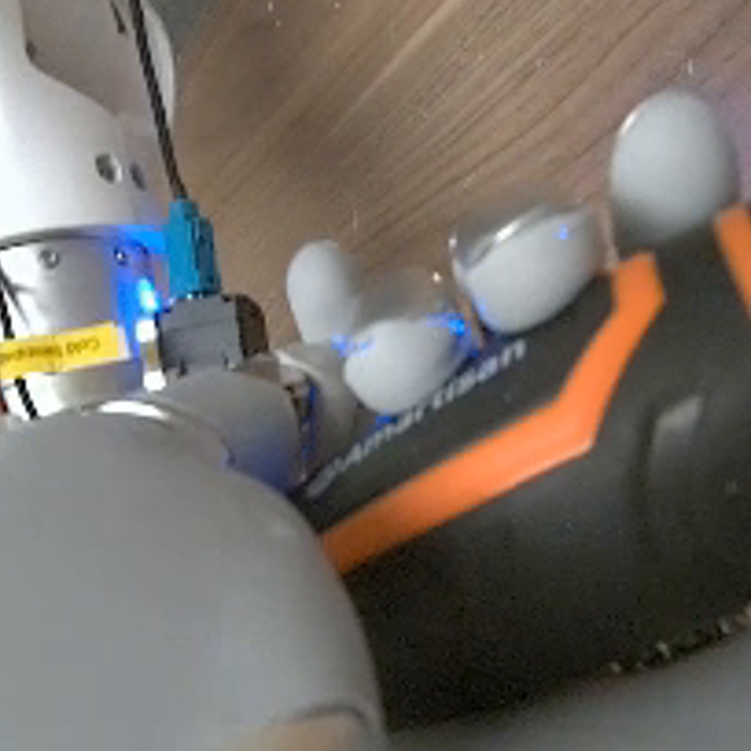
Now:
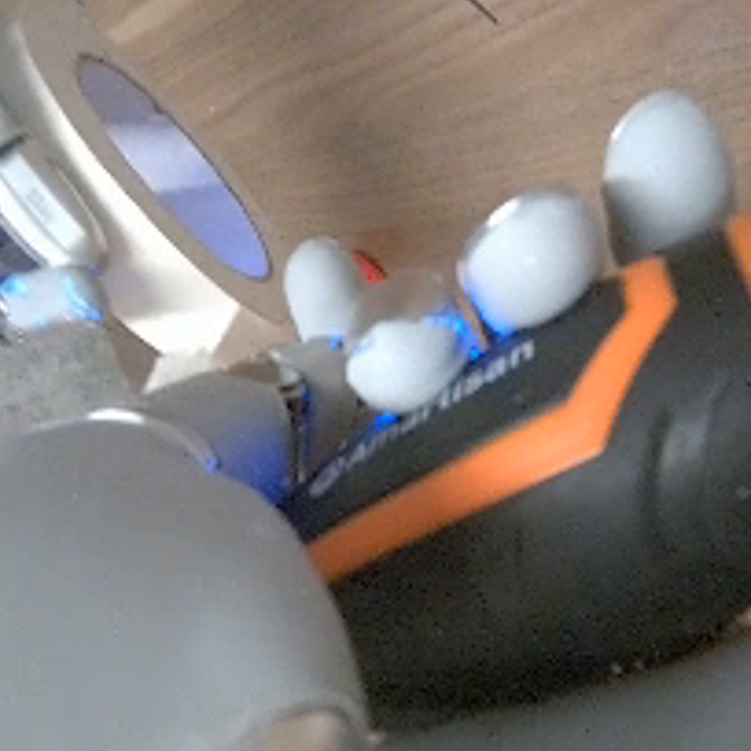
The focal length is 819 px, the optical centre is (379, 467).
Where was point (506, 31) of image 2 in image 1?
hidden
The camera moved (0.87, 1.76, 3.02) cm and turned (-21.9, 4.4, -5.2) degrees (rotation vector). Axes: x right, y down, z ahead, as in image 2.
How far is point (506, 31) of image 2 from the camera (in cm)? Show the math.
Same point in image 1: hidden, so can't triangulate
Estimated depth ≈ 31.1 cm
